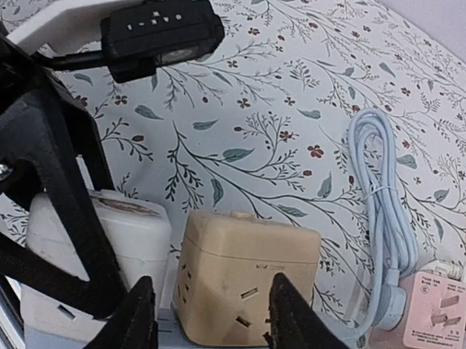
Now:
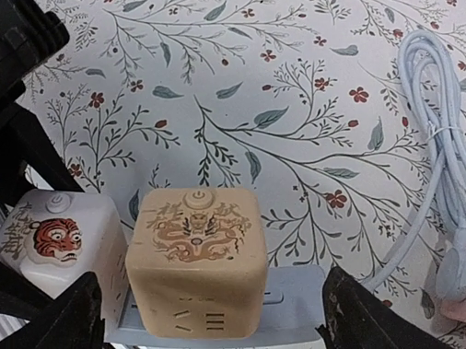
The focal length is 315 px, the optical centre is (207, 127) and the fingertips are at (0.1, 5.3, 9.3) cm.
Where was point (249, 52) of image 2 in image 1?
[227, 96]
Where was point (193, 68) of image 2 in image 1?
[176, 98]
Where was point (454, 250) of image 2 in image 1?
[386, 285]
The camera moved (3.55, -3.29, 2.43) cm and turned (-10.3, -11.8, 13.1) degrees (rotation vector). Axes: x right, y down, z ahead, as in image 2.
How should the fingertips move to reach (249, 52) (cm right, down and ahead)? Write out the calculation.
Match in image 1: (227, 96)
Lens distortion: small
Corrected for the turn = (227, 96) rotated by (10.3, 11.8, -13.1) degrees = (281, 24)
Parallax in x = 281 - 249 = 32 px
Pixels from centre = 281 - 207 = 74 px
Depth = (focal length · move right - pixels from centre · move ahead) / parallax = (315 · 3.55 - 74 · 2.43) / 32 = (1118.25 - 179.82) / 32 = 938.43 / 32 = 29.3 cm
Right of the camera ≈ 4.0 cm
Down from the camera ≈ -7.2 cm
From the fingertips = (right, down, depth) - fingertips = (4.0, -7.2, 29.3) - (0.1, 5.3, 9.3) = (3.9, -12.5, 20.0) cm
Between the fingers? no
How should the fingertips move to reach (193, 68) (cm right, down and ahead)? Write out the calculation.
Match in image 1: (176, 98)
Lens distortion: small
Corrected for the turn = (176, 98) rotated by (10.3, 11.8, -13.1) degrees = (228, 40)
Parallax in x = 228 - 193 = 35 px
Pixels from centre = 228 - 207 = 21 px
Depth = (focal length · move right - pixels from centre · move ahead) / parallax = (315 · 3.55 - 21 · 2.43) / 35 = (1118.25 - 51.03) / 35 = 1067.22 / 35 = 30.5 cm
Right of the camera = (x - centre x) · depth / focal length = (193 - 207) · 30.5 / 315 = -1.4 cm
Down from the camera = (y - centre y) · depth / focal length = (68 - 127) · 30.5 / 315 = -5.7 cm
From the fingertips = (right, down, depth) - fingertips = (-1.4, -5.7, 30.5) - (0.1, 5.3, 9.3) = (-1.5, -11.0, 21.2) cm
Between the fingers? no
